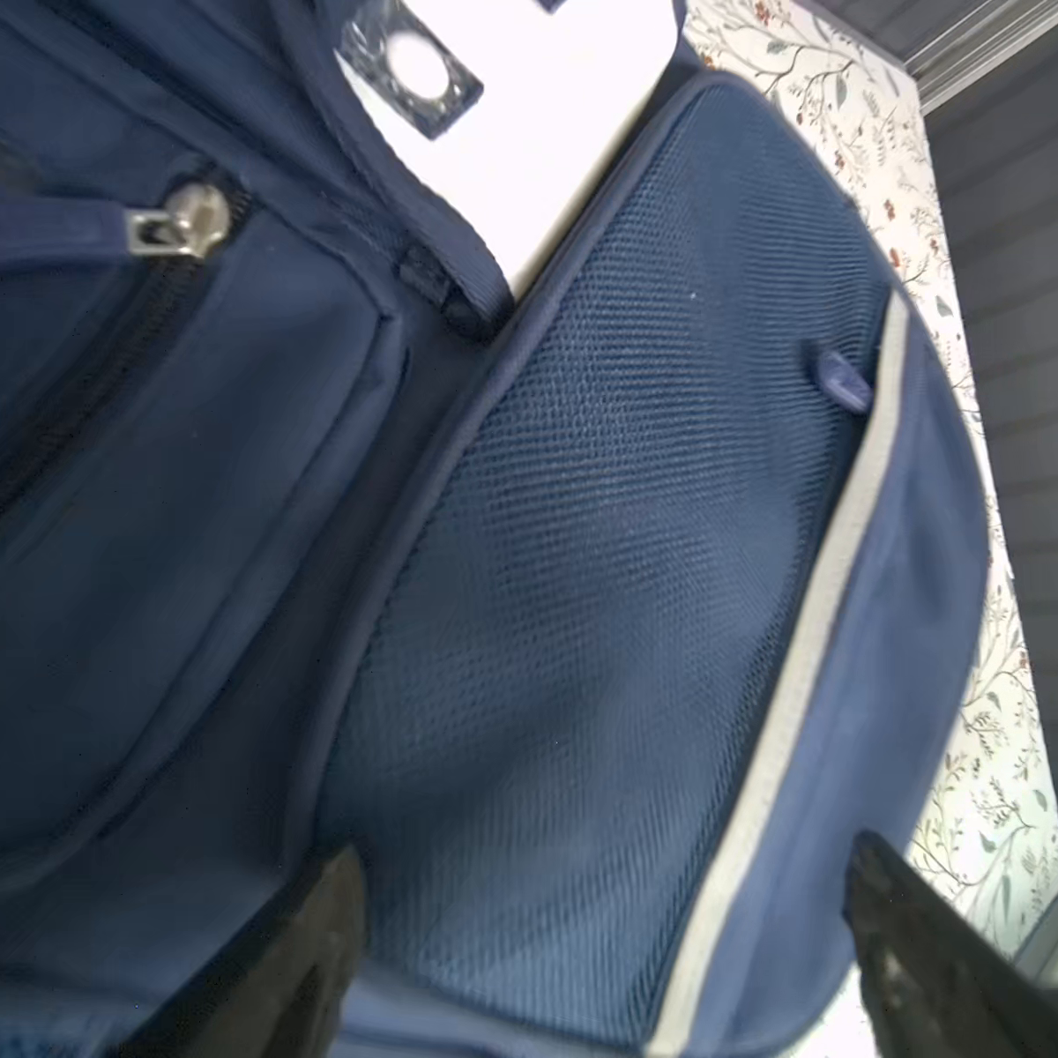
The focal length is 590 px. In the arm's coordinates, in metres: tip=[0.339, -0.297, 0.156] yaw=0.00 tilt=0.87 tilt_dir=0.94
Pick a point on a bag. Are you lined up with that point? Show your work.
Bag: at (260, 553)
Where the gripper would land if it went straight down: (530, 840)
Offset right in the image: about -0.047 m
Offset up in the image: about 0.048 m
Image right, in the arm's axes = (cos(yaw), sin(yaw)) = (cos(0.00), sin(0.00)) = (1.000, 0.000)
Image up, in the arm's axes = (-sin(yaw), cos(yaw)) = (0.000, 1.000)
Move = offset right * image right + offset up * image up = -0.047 * (1.000, 0.000) + 0.048 * (0.000, 1.000) = (-0.047, 0.048) m
New position = tip + move = (0.339, -0.297) + (-0.047, 0.048) = (0.292, -0.249) m
Length of the move = sqrt((-0.047)^2 + 0.048^2) = 0.067 m
Lined up (within 0.02 m)? 0.067 >= 0.02, so no
